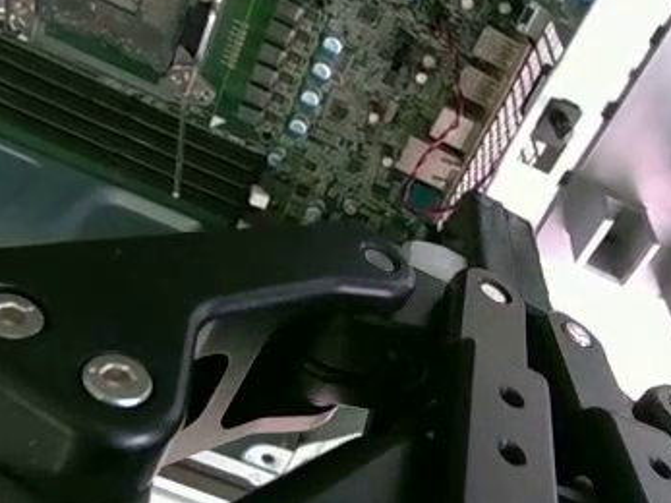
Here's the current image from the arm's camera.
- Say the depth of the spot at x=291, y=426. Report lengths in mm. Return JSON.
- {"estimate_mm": 106}
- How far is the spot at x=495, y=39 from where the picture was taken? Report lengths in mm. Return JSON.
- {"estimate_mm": 316}
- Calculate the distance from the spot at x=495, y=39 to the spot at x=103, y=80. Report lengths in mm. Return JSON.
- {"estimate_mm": 178}
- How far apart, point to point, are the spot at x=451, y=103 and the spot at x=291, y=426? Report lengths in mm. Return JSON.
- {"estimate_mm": 241}
